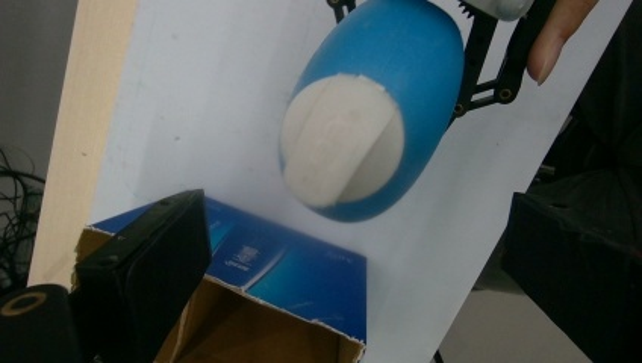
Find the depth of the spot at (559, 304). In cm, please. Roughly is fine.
About 8 centimetres.

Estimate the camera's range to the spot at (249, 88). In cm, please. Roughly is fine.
Around 39 centimetres.

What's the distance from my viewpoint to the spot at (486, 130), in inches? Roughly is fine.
Close to 15 inches.

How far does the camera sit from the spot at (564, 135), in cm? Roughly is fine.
About 55 centimetres from the camera.

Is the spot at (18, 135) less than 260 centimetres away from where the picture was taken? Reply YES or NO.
YES.

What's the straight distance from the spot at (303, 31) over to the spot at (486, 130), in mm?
About 236 millimetres apart.

